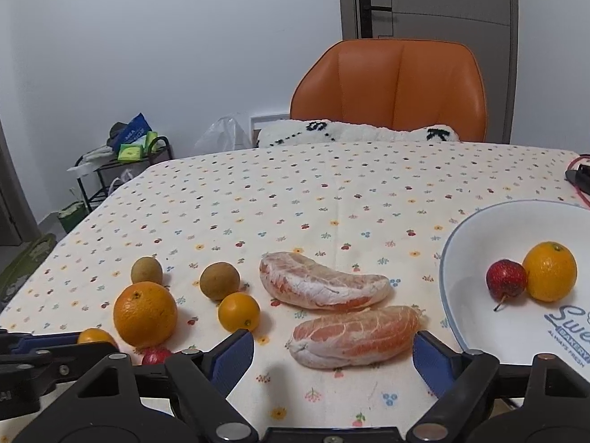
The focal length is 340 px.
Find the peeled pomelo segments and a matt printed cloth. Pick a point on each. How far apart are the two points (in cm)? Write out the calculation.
Peeled pomelo segments: at (355, 336), depth ~ 16.1 cm
Matt printed cloth: at (323, 192), depth ~ 34.3 cm
Gap across the image ~ 10.6 cm
Depth gap = 34.3 - 16.1 = 18.2 cm
Total distance = sqrt(gap across the image**2 + depth gap**2) = sqrt(10.6**2 + 18.2**2) = 21.1 cm
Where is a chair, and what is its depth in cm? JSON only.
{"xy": [395, 88], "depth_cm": 73.5}
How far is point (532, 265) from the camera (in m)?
0.182
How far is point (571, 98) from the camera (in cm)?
96.4
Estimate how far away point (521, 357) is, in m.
0.159
